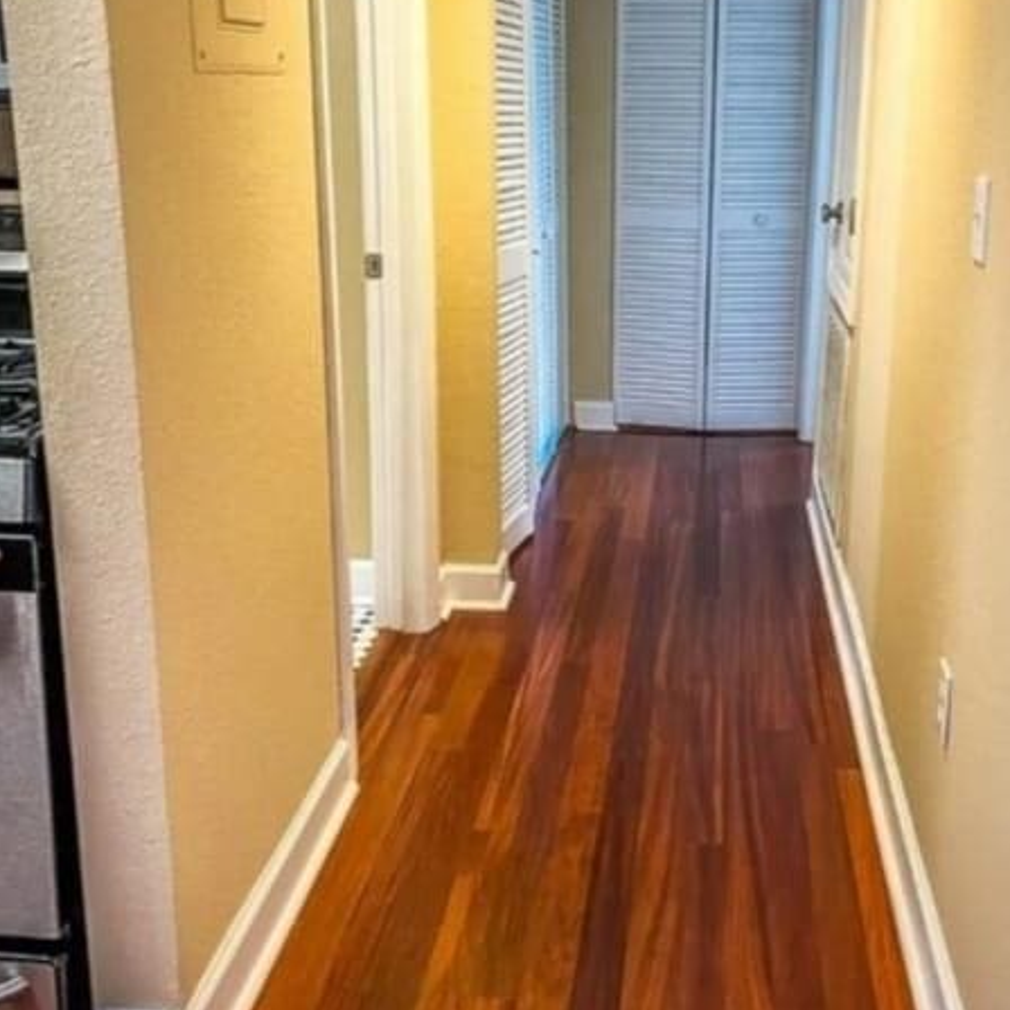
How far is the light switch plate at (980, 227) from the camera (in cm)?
180.5
